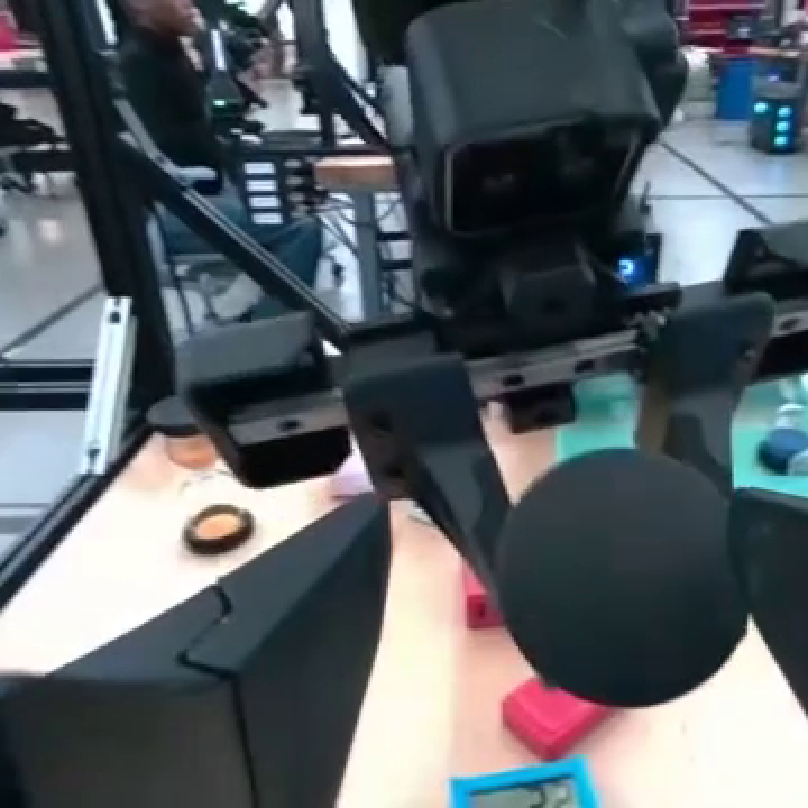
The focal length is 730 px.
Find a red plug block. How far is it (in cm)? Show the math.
Pixel: (551, 717)
Edge pixels: (523, 682), (580, 739)
Apparent span = √((580 - 523)² + (739 - 682)²) = 81 px
Physical span ≈ 3.7 cm
Depth = focal length · physical span / apparent span = 730 · 3.7 / 81 = 33.3 cm
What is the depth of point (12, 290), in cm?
350.9
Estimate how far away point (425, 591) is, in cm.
44.8
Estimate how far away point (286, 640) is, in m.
0.07
